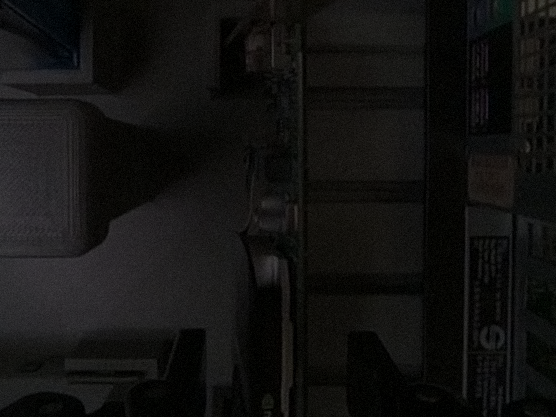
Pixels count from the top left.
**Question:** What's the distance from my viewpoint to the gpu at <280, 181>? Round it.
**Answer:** 7 inches

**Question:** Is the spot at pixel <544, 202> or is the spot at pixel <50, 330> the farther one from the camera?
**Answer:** the spot at pixel <50, 330>

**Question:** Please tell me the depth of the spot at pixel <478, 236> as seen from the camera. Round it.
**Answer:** 10 inches

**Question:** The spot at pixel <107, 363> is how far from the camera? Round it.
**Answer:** 9 inches

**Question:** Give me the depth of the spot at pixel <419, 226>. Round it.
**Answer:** 10 inches

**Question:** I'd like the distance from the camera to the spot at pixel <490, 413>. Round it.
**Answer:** 10 inches

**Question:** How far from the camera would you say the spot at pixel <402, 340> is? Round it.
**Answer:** 10 inches

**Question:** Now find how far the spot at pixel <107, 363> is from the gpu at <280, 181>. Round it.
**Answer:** 4 inches

